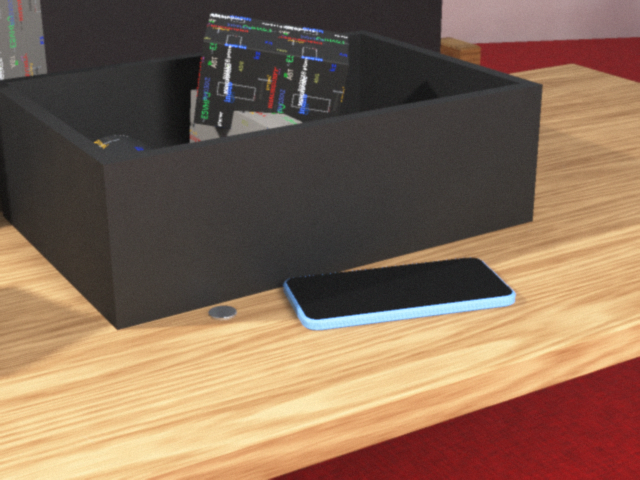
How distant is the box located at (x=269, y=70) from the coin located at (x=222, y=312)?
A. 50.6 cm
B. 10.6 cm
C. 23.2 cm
C
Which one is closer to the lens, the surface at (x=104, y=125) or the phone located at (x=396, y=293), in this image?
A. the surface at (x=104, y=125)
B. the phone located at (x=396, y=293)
B
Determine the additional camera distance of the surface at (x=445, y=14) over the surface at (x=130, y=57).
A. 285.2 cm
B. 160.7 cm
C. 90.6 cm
A
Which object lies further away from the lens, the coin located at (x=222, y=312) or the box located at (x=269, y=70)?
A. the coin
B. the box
B
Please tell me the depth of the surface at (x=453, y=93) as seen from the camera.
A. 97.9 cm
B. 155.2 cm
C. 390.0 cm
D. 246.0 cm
A
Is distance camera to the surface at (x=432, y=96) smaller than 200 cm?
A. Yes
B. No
A
